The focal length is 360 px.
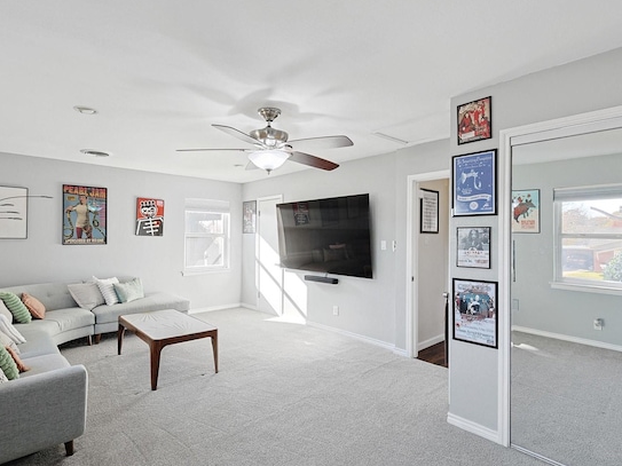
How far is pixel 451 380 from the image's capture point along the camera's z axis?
2742 millimetres

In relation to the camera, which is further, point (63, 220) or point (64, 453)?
point (63, 220)

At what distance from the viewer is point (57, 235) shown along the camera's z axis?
15.6 ft

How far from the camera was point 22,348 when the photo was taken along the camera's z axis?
115 inches

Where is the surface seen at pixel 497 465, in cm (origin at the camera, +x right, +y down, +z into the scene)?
(113, 141, 225)

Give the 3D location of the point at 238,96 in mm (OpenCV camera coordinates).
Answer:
(-528, -990, 2624)

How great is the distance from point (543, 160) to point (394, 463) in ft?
6.93

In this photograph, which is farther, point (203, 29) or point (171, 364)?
point (171, 364)

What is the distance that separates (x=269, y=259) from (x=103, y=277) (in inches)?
101

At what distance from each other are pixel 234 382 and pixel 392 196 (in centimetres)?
274

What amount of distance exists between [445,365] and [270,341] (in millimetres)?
2068

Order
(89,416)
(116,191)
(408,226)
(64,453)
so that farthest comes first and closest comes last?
(116,191) → (408,226) → (89,416) → (64,453)

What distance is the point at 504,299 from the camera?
8.12 ft

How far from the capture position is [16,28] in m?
1.72

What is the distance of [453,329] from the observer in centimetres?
273

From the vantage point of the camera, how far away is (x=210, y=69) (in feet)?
7.21

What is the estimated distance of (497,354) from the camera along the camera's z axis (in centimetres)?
249

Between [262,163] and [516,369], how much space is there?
231cm

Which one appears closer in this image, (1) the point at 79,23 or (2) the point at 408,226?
(1) the point at 79,23

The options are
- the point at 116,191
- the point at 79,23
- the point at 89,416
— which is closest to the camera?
the point at 79,23

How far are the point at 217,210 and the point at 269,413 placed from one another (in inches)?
173

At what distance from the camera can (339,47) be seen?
1999 mm

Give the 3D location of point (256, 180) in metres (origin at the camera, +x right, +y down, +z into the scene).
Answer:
(-1.00, -0.95, 6.52)
